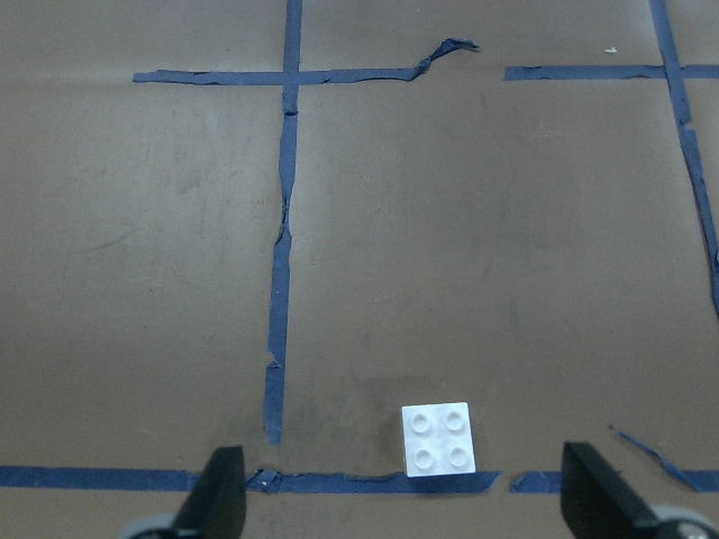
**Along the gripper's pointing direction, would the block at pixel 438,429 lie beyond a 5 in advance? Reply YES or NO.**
NO

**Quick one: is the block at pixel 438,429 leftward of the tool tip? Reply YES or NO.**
NO

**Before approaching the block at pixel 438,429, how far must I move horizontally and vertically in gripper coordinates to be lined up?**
right: 0.9 in; down: 1.0 in

